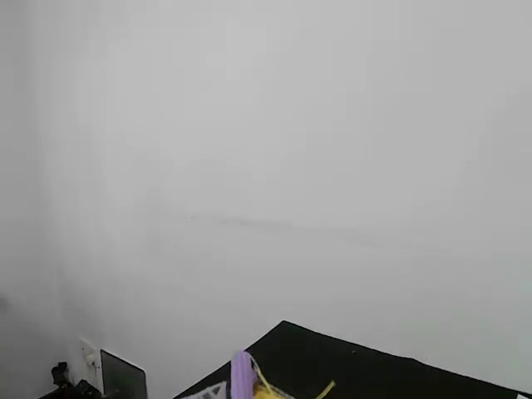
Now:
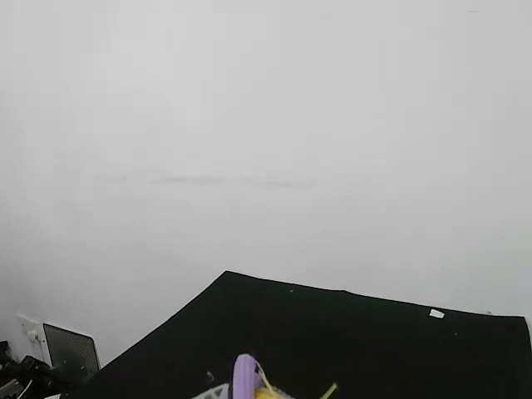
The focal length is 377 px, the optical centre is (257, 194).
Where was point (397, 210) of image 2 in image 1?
[474, 312]
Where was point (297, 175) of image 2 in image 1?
[364, 254]
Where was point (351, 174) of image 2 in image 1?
[424, 264]
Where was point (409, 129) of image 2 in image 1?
[496, 228]
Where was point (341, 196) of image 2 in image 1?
[410, 285]
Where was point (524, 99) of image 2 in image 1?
out of view
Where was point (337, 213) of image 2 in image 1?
[404, 301]
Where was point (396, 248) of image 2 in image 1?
[467, 353]
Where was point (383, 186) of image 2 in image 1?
[460, 283]
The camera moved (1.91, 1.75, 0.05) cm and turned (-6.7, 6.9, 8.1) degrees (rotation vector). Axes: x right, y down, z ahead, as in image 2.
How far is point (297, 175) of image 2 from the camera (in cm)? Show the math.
In image 1: (364, 254)
Lens distortion: small
Without the rotation = (364, 254) rotated by (6.7, -6.9, -8.1) degrees = (320, 197)
Parallax in x = 320 - 297 = 23 px
Pixels from centre = 320 - 257 = 63 px
Depth = (focal length · move right - pixels from centre · move ahead) / parallax = (377 · 1.91 - 63 · 0.05) / 23 = (720.07 - 3.15) / 23 = 716.92 / 23 = 31.2 cm
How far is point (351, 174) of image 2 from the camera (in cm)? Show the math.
In image 1: (424, 264)
Lens distortion: small
Without the rotation = (424, 264) rotated by (6.7, -6.9, -8.1) degrees = (375, 197)
Parallax in x = 375 - 351 = 24 px
Pixels from centre = 375 - 257 = 118 px
Depth = (focal length · move right - pixels from centre · move ahead) / parallax = (377 · 1.91 - 118 · 0.05) / 24 = (720.07 - 5.9) / 24 = 714.17 / 24 = 29.8 cm
